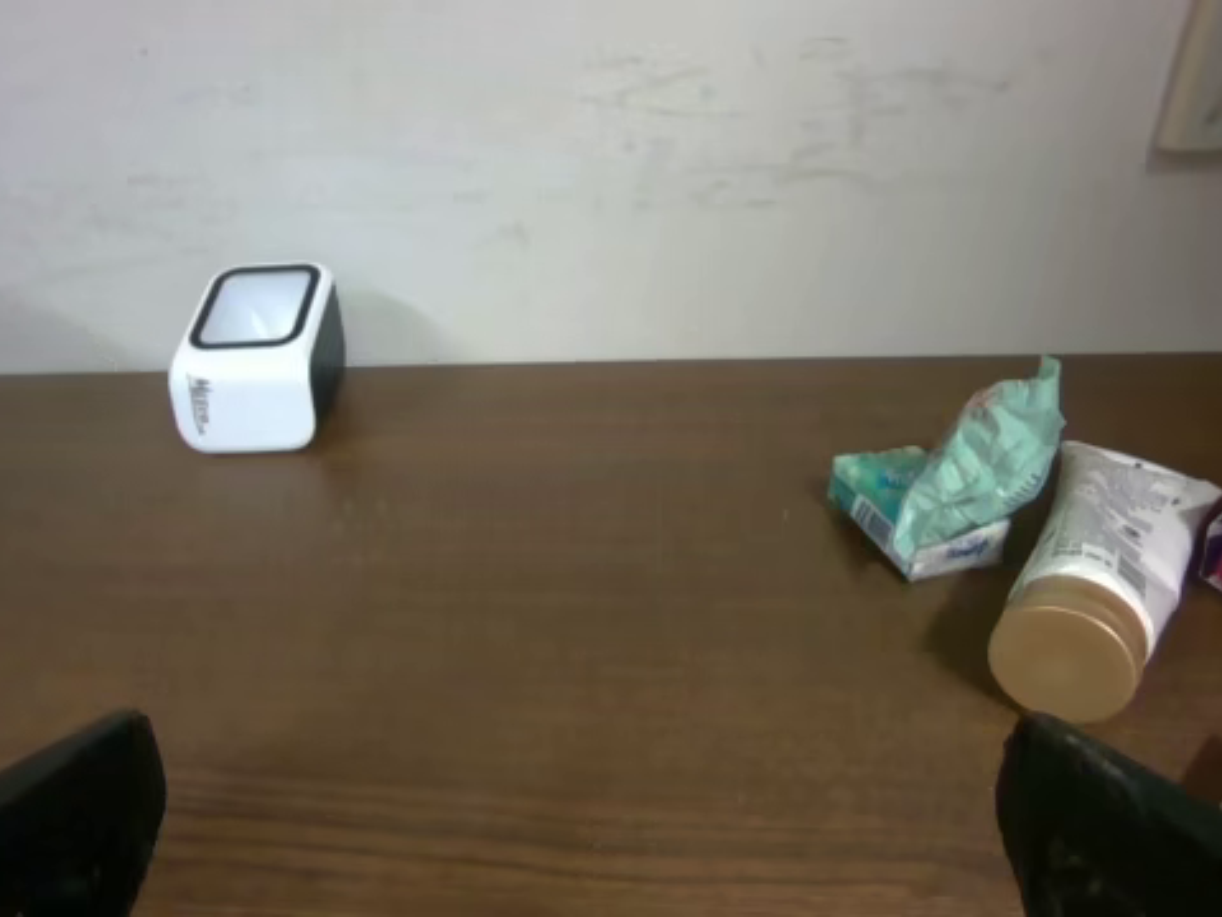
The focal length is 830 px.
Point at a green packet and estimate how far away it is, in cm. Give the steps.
Position in the image: (927, 500)
Edge pixels: (866, 534), (1058, 440)
Size in the image = sqrt((1058 - 866)^2 + (534 - 440)^2) = 214 px
Real size: about 9.4 cm
Distance from the camera = focal length * real size / size in the image = 830 * 9.4 / 214 = 36.5 cm
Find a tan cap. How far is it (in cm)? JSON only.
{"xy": [1070, 638], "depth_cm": 29.4}
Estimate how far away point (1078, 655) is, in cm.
29.4
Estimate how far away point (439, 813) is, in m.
0.291
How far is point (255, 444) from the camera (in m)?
0.530
